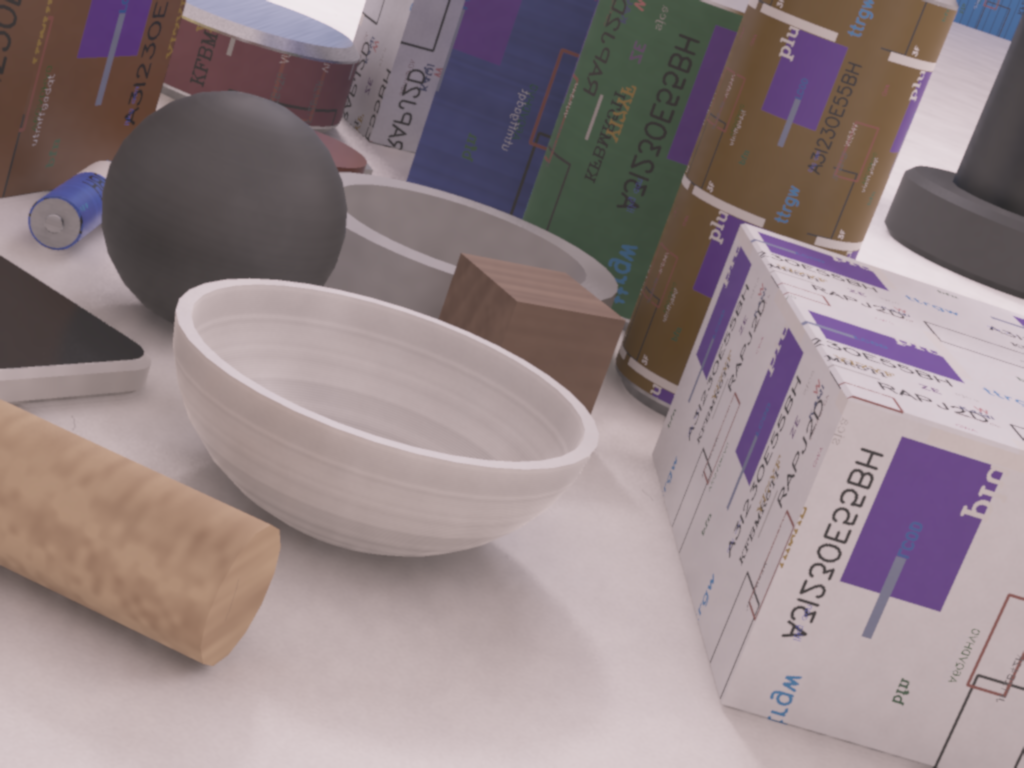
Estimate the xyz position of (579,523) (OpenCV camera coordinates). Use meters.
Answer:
(0.015, 0.031, 0.413)

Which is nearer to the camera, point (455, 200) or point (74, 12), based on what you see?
point (74, 12)

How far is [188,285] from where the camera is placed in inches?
16.57

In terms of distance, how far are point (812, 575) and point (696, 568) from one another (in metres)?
0.058

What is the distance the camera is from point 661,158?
1.846 feet

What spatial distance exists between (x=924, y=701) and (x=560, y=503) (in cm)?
10.4

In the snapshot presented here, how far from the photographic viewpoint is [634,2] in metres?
0.561

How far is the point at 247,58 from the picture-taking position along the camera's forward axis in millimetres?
667

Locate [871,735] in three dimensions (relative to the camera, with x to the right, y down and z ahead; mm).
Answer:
(69, 67, 351)

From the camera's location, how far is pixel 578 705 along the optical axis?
1.080 feet

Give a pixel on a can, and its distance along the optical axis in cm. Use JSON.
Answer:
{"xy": [263, 58], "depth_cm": 66.8}

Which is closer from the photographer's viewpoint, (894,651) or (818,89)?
(894,651)

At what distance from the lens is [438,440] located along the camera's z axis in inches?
15.78

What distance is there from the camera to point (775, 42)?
0.481 m

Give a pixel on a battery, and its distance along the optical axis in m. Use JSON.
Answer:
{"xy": [69, 209], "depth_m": 0.466}

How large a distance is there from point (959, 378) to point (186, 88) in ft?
1.253

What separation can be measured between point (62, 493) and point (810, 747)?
14.8cm

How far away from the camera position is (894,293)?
0.433 metres

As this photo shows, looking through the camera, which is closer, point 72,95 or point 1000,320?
point 1000,320
